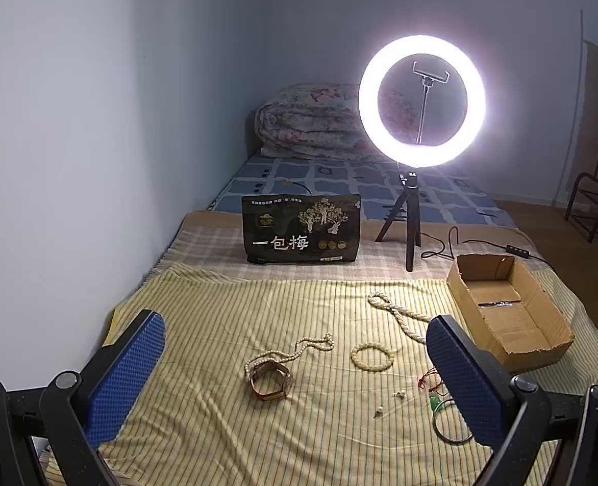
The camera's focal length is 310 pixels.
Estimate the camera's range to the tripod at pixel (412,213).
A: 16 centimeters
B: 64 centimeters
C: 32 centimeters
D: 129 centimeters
B

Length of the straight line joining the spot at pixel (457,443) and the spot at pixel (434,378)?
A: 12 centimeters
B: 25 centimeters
A

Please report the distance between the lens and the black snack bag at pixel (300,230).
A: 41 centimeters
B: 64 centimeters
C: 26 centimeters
B

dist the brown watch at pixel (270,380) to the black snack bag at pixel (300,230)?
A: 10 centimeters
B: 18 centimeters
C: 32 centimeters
C

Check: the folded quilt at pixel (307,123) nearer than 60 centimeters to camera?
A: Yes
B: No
B

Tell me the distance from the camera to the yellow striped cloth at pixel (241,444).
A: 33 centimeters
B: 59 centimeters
A

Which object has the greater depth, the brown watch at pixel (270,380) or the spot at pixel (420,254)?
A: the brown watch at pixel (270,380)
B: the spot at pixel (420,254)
B

